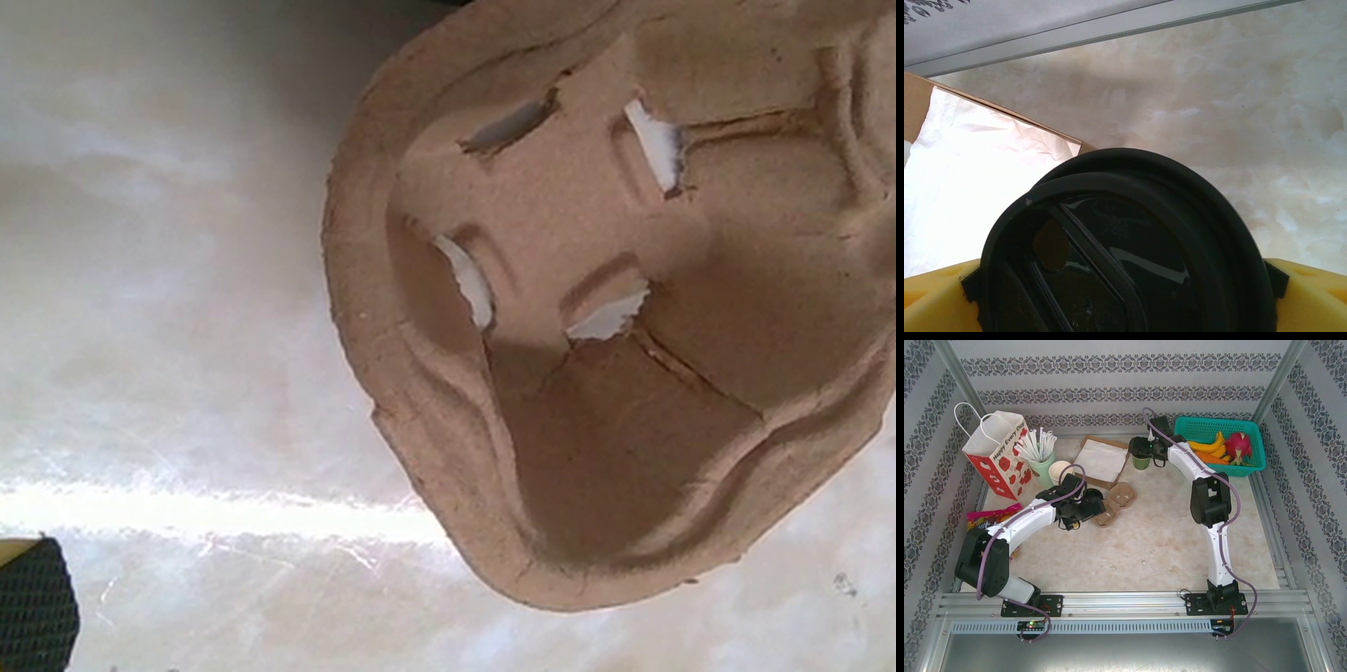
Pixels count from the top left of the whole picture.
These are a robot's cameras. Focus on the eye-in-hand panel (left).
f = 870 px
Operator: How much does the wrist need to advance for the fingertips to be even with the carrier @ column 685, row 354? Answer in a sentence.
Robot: Along the gripper's pointing direction, the carrier @ column 685, row 354 lies ahead of the fingertips by 8.2 cm.
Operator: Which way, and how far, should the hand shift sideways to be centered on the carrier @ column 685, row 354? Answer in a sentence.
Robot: The TCP must translate sideways to align with the carrier @ column 685, row 354, by 3.7 cm right.
